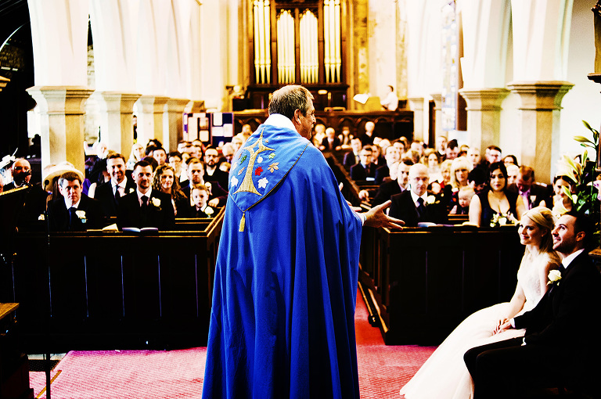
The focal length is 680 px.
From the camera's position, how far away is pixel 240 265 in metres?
3.09

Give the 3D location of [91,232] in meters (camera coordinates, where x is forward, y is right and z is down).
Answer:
(5.50, -1.70, 0.27)

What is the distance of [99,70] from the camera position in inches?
451

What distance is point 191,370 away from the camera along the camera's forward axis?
16.5 feet

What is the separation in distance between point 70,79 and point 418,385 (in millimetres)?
6252

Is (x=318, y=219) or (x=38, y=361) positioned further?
(x=38, y=361)

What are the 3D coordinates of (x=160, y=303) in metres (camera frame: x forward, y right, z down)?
(5.50, -1.14, 0.85)

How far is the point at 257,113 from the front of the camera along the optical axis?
17453mm

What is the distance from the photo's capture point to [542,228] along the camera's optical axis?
427 cm

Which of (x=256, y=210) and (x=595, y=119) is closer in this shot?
(x=256, y=210)

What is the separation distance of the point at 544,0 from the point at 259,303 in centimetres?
711

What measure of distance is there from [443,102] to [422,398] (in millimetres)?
11388

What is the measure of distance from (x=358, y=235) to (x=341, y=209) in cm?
18

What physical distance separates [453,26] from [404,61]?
626 centimetres

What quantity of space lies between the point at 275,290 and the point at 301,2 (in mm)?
18918

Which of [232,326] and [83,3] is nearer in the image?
[232,326]

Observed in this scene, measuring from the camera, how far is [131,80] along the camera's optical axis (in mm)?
11781

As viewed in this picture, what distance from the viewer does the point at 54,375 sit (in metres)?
4.95

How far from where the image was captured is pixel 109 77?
11.4 metres

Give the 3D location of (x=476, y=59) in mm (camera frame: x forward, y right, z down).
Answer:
(10984, 2871, -2273)

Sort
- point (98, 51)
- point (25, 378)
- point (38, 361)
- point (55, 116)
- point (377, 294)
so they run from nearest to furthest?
point (25, 378) < point (38, 361) < point (377, 294) < point (55, 116) < point (98, 51)

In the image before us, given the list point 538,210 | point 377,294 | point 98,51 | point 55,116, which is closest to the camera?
point 538,210

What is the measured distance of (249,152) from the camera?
3180 mm
